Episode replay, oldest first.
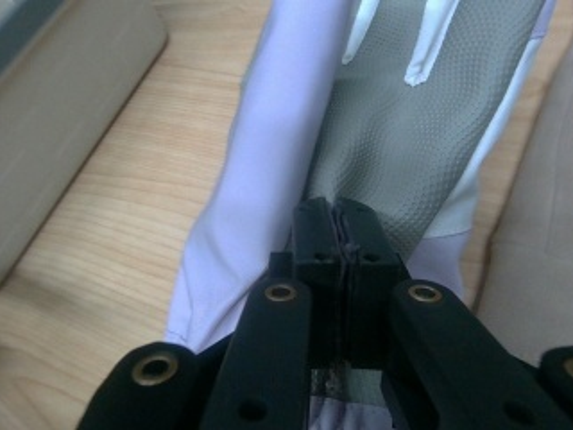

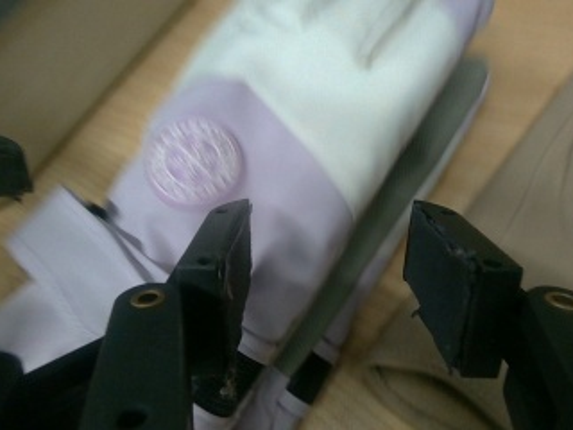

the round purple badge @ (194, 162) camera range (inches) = 4.1
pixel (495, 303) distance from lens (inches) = 2.7
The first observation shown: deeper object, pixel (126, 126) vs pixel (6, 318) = pixel (126, 126)
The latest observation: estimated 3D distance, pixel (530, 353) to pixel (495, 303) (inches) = 0.4
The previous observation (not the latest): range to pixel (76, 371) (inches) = 7.5
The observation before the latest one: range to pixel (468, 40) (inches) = 3.9
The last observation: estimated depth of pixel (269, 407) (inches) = 5.4
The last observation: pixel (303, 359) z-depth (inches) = 5.6
